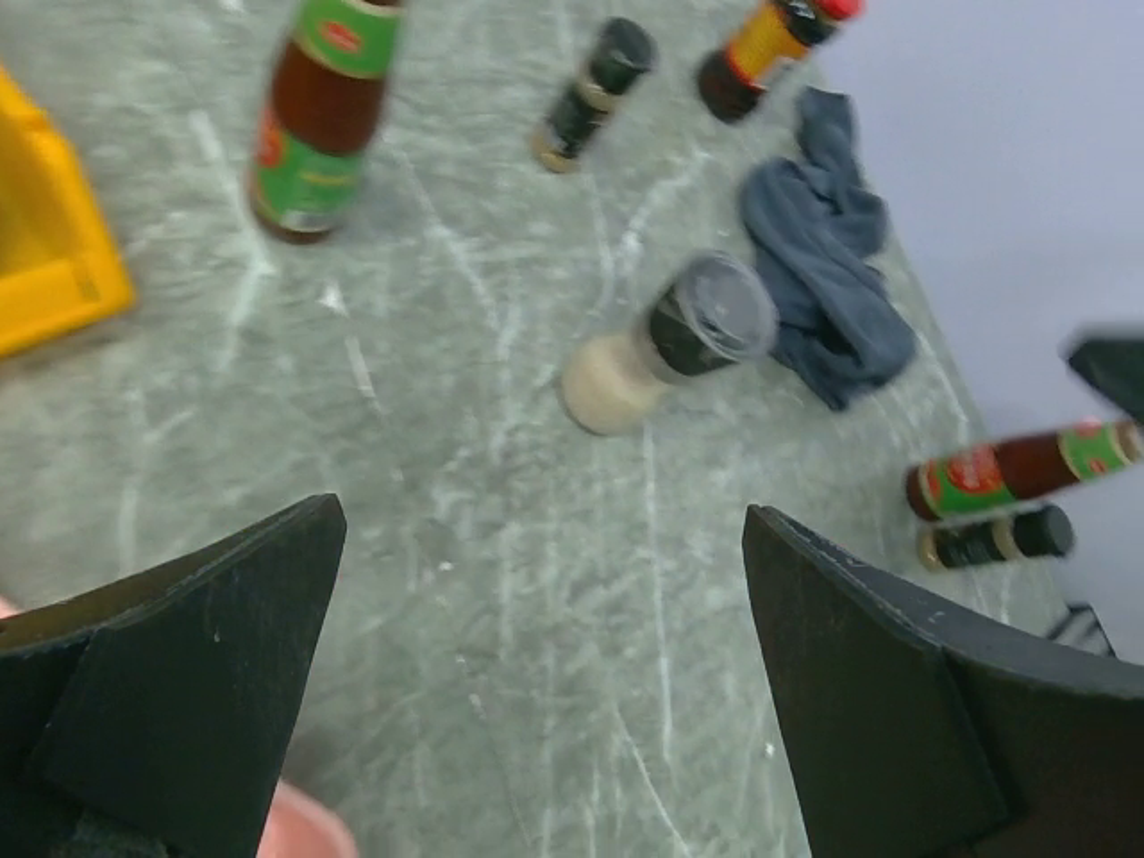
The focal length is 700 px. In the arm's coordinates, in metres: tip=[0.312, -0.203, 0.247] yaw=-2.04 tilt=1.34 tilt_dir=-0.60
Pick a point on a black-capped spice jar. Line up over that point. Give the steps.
Black-capped spice jar: at (621, 58)
Where the gripper would land: (312, 638)
Error right in the image ≈ 0.101 m
Error up in the image ≈ 0.332 m
Image right, in the arm's axes = (cos(yaw), sin(yaw)) = (cos(-2.04), sin(-2.04)) = (-0.452, -0.892)
Image up, in the arm's axes = (-sin(yaw), cos(yaw)) = (0.892, -0.452)
Move = error right × image right + error up × image up = 0.101 × (-0.452, -0.892) + 0.332 × (0.892, -0.452) = (0.250, -0.240) m
Goal = tip + move = (0.312, -0.203) + (0.250, -0.240) = (0.562, -0.443) m
Distance to move = √(0.250² + (-0.240)²) = 0.347 m
Lined up before the move (within 0.02 m)? 0.347 ≥ 0.02, so no
